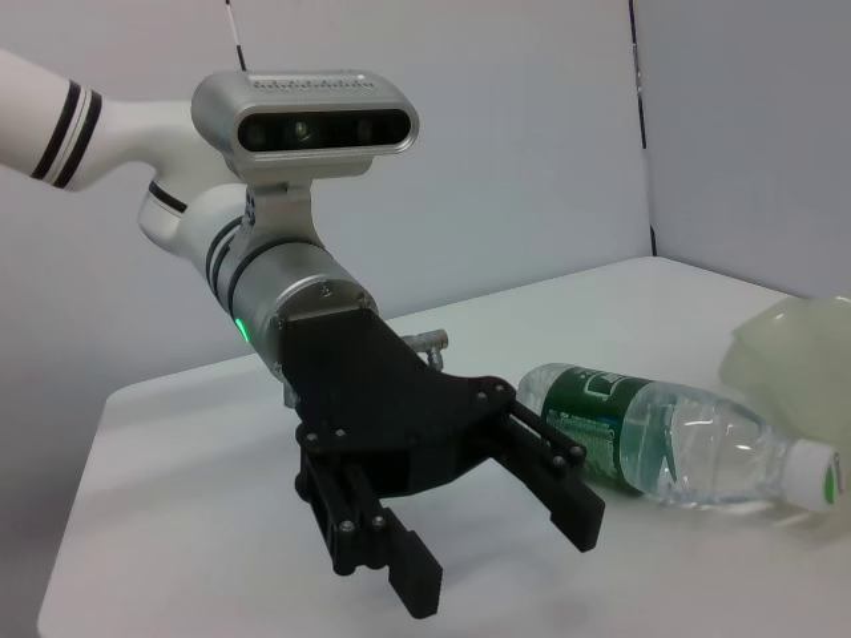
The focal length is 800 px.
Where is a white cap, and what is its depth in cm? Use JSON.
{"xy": [811, 471], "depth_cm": 36.3}
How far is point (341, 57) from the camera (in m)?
0.781
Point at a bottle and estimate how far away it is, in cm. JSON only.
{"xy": [669, 441], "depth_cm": 39.8}
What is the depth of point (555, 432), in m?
0.315
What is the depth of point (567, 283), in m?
0.868
